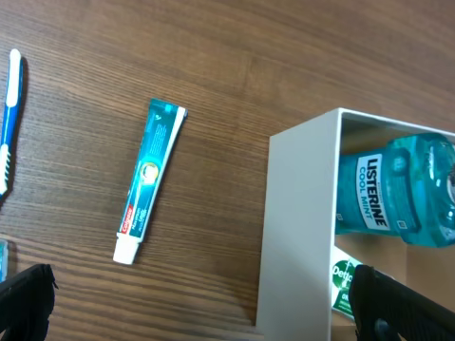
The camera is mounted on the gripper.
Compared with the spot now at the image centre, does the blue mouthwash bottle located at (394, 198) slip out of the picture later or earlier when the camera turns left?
earlier
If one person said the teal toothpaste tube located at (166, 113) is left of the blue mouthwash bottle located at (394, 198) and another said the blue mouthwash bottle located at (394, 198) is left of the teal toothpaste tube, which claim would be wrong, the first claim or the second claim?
the second claim
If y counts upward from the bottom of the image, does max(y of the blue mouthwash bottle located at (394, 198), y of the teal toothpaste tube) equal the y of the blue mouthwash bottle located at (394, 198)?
no
